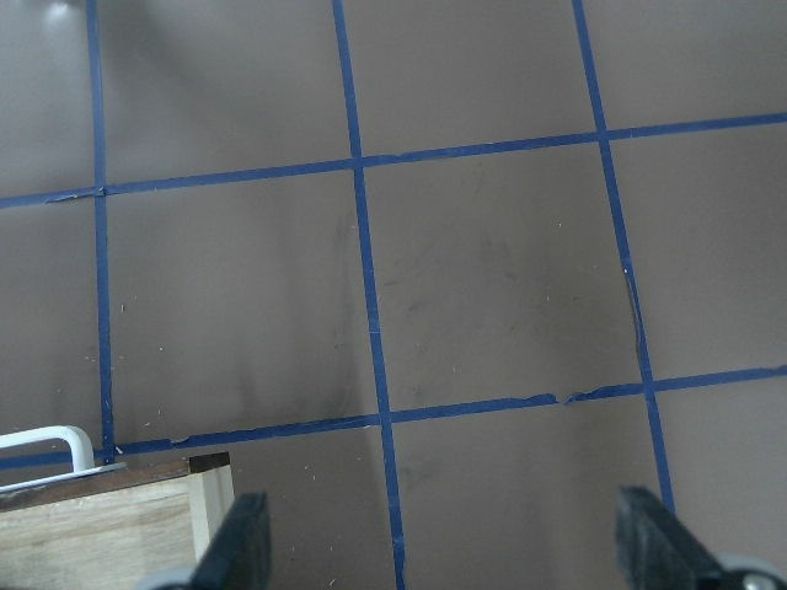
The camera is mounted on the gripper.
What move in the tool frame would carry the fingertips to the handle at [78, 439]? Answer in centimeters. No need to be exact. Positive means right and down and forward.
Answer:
(-21, 5, 18)
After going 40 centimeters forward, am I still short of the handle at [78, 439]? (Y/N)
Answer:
N.
